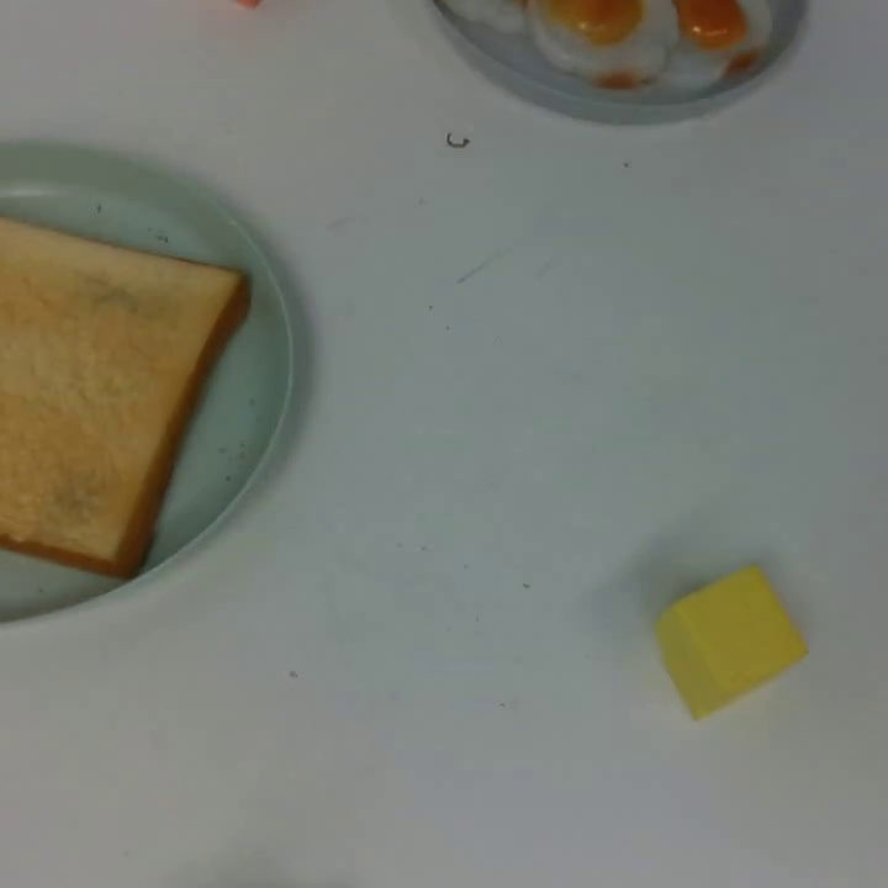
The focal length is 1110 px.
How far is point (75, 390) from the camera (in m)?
0.371
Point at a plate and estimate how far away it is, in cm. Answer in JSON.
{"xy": [271, 359], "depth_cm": 40.6}
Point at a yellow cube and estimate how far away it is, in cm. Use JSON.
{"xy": [730, 639], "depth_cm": 36.1}
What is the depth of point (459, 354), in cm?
42.8
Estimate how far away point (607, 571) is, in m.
0.400
